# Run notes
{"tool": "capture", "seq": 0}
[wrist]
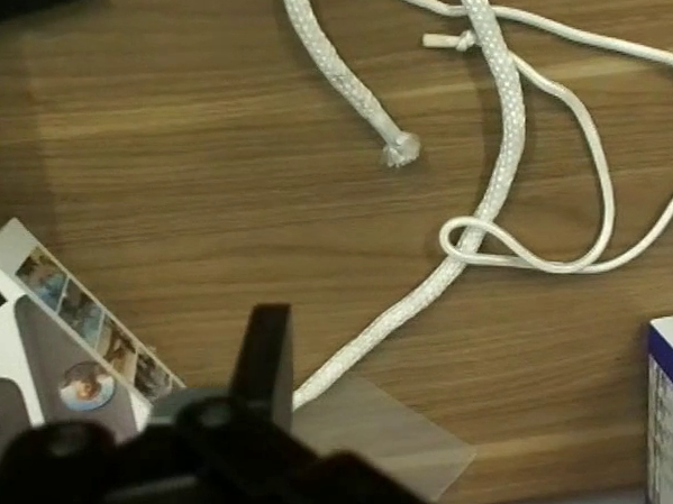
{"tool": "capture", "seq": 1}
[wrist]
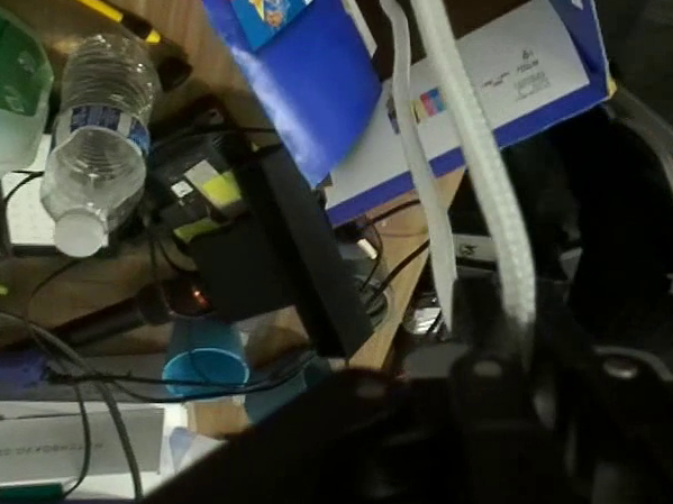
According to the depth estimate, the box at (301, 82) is 39.8 cm from the camera.
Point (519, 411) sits 11.5 cm from the camera.
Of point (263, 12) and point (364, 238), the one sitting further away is point (364, 238).
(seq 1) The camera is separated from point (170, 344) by 76.5 cm.
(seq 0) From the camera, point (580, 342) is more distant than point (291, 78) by 7.8 cm.
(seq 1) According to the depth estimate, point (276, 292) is 69.5 cm from the camera.
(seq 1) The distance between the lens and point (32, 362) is 74.5 cm.
